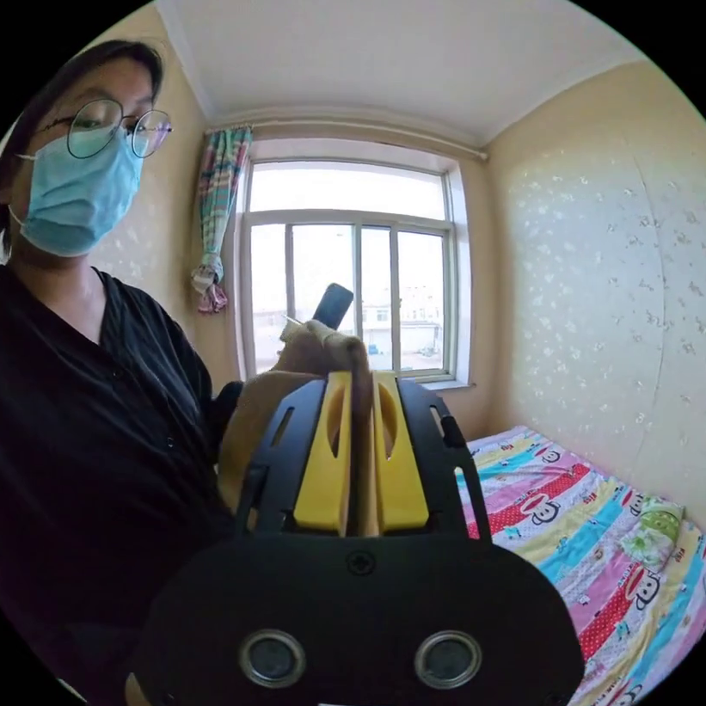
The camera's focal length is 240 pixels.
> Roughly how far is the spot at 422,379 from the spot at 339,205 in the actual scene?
1.63 m
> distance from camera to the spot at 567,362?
1.24 m
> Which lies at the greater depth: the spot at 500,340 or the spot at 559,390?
The spot at 500,340
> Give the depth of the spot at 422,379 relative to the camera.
1.99 m
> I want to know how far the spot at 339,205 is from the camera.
1.81 m
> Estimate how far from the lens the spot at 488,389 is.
1.95 m
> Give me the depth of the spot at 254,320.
1.74 m
